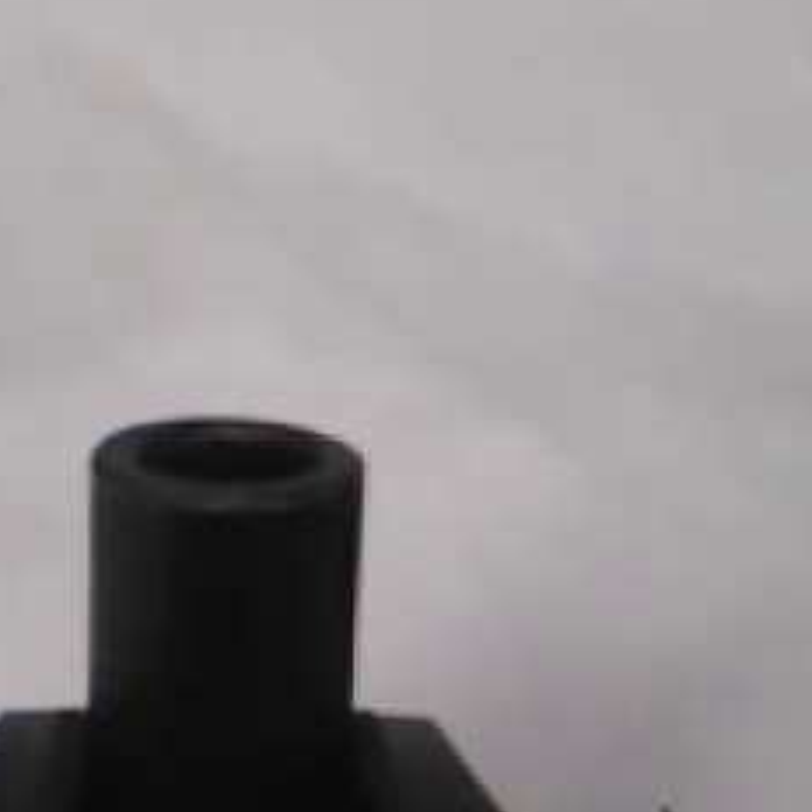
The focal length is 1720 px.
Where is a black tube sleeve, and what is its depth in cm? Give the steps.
Location: (225, 624)
Endpoints: (90, 702), (352, 705)
Size in pixels = sqrt((352 - 90)^2 + (705 - 702)^2) = 262 px
Actual size: about 1.7 cm
Depth = focal length * actual size / size in pixels = 1720 * 1.7 / 262 = 11.2 cm
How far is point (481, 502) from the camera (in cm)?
36.7
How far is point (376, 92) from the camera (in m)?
0.500
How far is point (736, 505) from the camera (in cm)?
40.7
